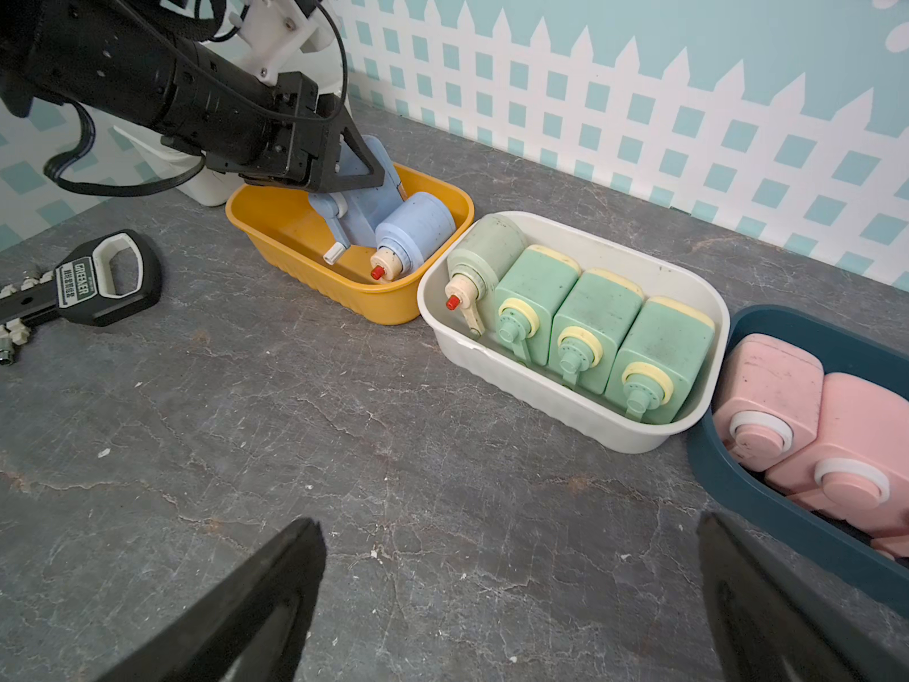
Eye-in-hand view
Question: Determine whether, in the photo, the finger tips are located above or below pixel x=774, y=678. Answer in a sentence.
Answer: In the photo, the finger tips are above pixel x=774, y=678.

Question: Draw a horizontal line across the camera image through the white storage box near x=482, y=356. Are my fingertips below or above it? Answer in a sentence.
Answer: The fingertips appear below the white storage box near x=482, y=356 in the camera image.

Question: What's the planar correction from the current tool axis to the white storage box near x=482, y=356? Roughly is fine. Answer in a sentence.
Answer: Aligning the claw with the white storage box near x=482, y=356 in the gripper's own frame takes 2 cm to the left and 6 cm down.

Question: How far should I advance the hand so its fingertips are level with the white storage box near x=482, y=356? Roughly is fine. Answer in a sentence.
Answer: The fingertips would draw level with the white storage box near x=482, y=356 after a forward move of 20 cm.

